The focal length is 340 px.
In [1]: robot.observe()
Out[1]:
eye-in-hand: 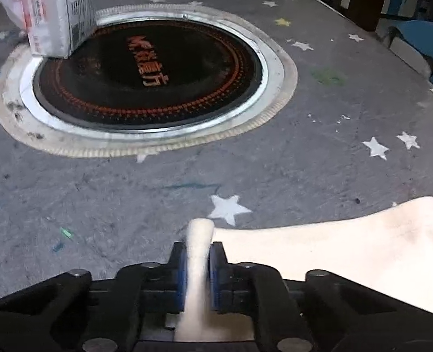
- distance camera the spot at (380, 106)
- 302 mm
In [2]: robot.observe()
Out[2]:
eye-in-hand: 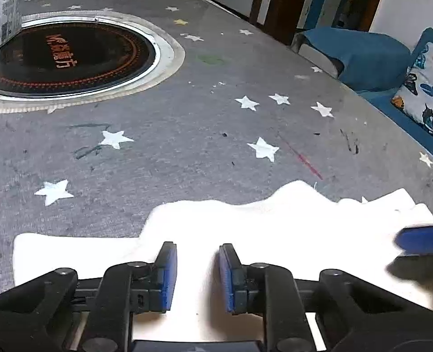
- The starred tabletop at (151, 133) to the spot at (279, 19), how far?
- 2432 mm
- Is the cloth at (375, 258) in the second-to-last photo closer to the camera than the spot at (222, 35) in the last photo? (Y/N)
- Y
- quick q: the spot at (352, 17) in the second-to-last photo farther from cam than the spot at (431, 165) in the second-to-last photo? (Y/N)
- Y
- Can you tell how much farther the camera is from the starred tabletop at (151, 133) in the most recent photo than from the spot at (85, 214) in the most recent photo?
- 73 mm
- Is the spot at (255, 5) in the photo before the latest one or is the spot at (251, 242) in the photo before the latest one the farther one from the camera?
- The spot at (255, 5) in the photo before the latest one
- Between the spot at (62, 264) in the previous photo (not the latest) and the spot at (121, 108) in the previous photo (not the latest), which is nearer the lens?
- The spot at (62, 264) in the previous photo (not the latest)
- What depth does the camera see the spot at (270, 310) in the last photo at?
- 78 mm
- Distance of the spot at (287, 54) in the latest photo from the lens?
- 472 mm
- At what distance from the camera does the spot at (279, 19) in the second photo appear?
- 2329 mm
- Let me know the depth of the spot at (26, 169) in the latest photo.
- 203 mm
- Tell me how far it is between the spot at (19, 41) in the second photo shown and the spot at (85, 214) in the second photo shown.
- 325 mm
